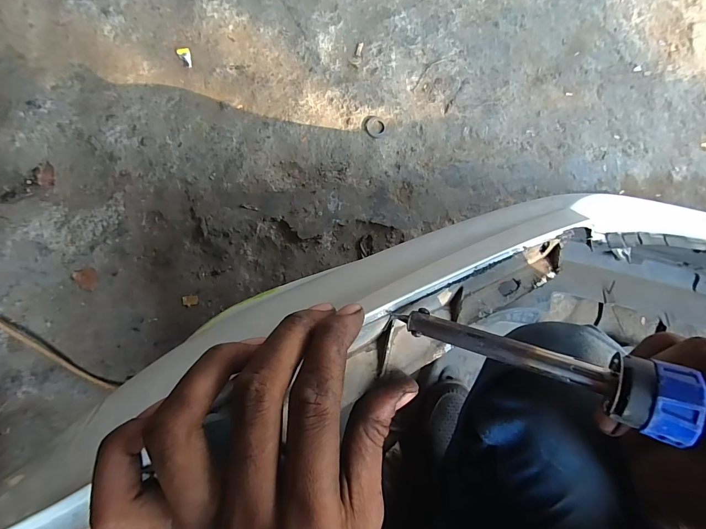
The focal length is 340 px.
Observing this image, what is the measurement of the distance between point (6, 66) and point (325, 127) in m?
0.638

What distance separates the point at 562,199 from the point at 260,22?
0.696 metres

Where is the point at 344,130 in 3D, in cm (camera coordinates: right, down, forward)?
(-1.7, -27.7, 69.5)

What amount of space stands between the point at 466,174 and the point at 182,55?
2.095 ft

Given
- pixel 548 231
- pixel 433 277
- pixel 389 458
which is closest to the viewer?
pixel 433 277

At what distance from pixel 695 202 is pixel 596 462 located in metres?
0.791

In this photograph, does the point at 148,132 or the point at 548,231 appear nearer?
the point at 548,231

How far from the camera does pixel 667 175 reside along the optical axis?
706 mm

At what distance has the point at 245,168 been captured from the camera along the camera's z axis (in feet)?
2.190

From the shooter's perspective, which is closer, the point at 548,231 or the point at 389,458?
the point at 548,231

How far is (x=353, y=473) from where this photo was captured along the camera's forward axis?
159mm

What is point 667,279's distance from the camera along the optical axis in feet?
2.125

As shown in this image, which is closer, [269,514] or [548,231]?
[269,514]

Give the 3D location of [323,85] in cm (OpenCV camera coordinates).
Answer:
(-6.2, -37.5, 70.5)

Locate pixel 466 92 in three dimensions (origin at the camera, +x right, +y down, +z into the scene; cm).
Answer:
(24.0, -36.4, 70.8)

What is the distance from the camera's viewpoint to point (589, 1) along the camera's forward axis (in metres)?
0.762

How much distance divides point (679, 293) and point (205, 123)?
99.7 cm

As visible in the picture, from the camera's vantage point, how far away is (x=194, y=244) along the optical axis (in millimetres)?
649

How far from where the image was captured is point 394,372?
0.596 feet

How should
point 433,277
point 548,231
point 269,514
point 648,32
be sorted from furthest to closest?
point 648,32
point 548,231
point 433,277
point 269,514

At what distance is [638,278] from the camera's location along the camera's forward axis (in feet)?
2.130

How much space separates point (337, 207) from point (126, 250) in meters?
0.402

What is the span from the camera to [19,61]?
0.684 m
